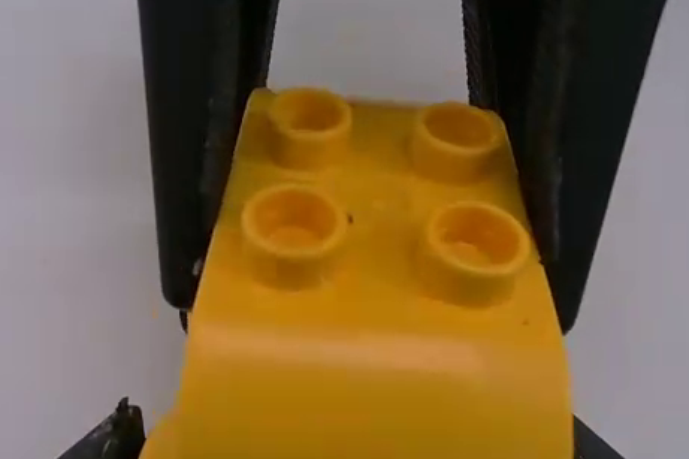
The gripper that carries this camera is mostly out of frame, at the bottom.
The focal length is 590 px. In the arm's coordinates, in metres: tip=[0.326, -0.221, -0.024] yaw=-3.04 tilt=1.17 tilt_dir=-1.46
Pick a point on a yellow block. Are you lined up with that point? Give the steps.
Yellow block: at (366, 425)
Where the gripper would land if lowered straight down: (314, 440)
Gap right in the image ≈ 0.005 m
Gap up in the image ≈ -0.016 m, ignoring height (the point only appears above the landing spot because of the viewpoint)
Image right, in the arm's axes = (cos(yaw), sin(yaw)) = (cos(-3.04), sin(-3.04)) = (-0.995, -0.101)
Image up, in the arm's axes = (-sin(yaw), cos(yaw)) = (0.101, -0.995)
Move = gap right · image right + gap up · image up = 0.005 · (-0.995, -0.101) + (-0.016) · (0.101, -0.995) = (-0.007, 0.015) m
Goal = tip + move = (0.326, -0.221) + (-0.007, 0.015) = (0.319, -0.206) m
Length of the move = √((-0.007)² + 0.015²) = 0.017 m
Lined up (within 0.02 m)? 0.017 < 0.02, so yes
